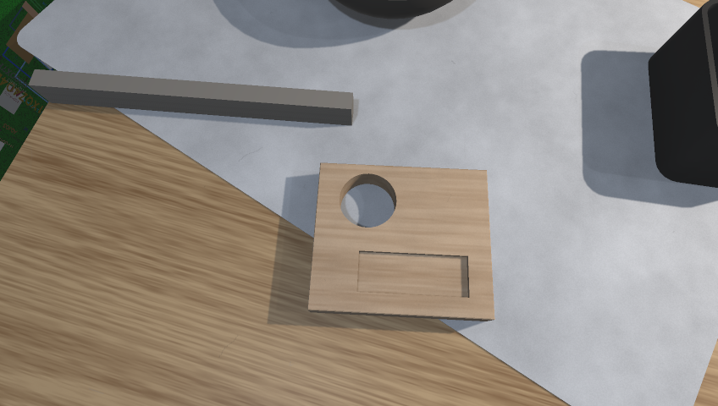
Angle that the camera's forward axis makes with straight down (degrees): 19
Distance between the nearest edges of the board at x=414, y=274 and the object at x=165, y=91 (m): 0.040
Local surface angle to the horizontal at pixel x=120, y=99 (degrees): 90
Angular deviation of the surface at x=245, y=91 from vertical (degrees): 90
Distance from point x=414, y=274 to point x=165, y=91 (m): 0.218
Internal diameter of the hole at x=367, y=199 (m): 0.038
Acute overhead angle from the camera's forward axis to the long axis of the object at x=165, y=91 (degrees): 85
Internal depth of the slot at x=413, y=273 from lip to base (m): 0.003
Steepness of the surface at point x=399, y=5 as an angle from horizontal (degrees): 80
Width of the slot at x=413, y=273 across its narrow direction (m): 0.026
